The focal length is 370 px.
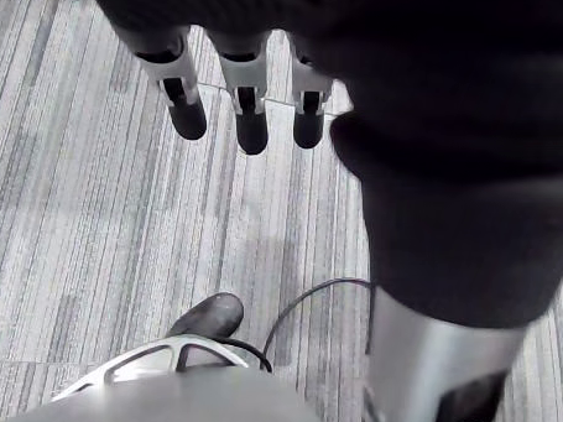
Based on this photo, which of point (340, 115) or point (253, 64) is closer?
point (340, 115)

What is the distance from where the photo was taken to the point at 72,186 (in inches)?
23.41

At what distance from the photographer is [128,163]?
621 mm

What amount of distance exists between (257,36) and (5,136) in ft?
2.041

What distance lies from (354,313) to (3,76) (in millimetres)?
694

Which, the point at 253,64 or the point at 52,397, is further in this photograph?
the point at 52,397

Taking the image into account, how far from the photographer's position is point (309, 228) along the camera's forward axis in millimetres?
674

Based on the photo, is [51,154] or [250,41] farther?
[51,154]

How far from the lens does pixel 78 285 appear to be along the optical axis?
1.865 feet

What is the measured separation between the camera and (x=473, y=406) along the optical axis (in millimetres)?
87

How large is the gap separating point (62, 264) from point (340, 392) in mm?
480

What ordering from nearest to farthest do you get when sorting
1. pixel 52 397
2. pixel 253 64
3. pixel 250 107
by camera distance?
pixel 253 64, pixel 250 107, pixel 52 397

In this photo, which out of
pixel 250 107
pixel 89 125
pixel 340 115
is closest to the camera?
pixel 340 115

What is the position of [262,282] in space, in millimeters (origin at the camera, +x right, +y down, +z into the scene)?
(-30, 120, 633)

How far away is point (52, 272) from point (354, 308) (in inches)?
18.90

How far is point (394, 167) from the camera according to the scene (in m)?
0.052

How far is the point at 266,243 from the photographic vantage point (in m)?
0.649

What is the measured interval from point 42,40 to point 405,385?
766 mm

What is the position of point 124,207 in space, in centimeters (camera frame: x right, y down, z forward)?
(-24.8, -0.6, 60.6)

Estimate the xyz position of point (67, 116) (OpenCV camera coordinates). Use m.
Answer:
(-0.343, -0.151, 0.614)

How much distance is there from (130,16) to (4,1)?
768mm

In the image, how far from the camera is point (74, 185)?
596 millimetres

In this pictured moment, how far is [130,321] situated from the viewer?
57.5cm
